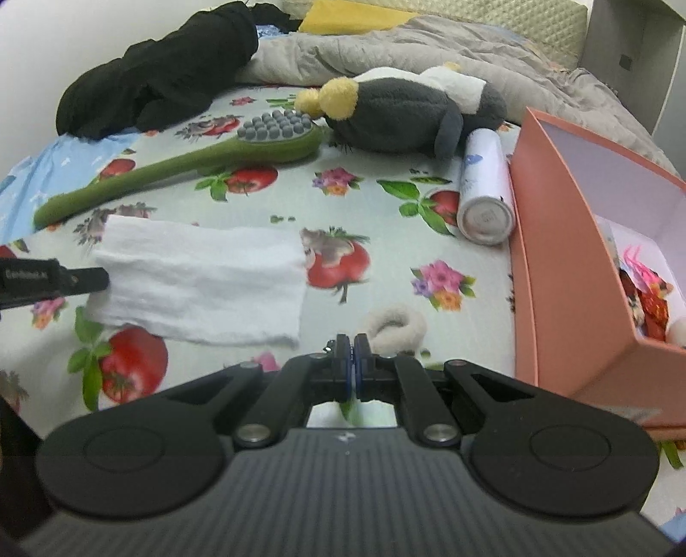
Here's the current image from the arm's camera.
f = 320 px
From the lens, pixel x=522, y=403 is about 0.060 m away.
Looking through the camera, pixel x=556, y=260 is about 0.190 m away.
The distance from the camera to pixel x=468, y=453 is 0.050 m.
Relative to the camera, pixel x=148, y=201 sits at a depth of 0.336 m.
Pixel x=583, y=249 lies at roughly 0.152 m from the camera.
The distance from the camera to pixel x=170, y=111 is 0.474 m.
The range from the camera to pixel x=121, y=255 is 0.201 m.
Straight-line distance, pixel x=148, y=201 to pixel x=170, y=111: 0.259 m.
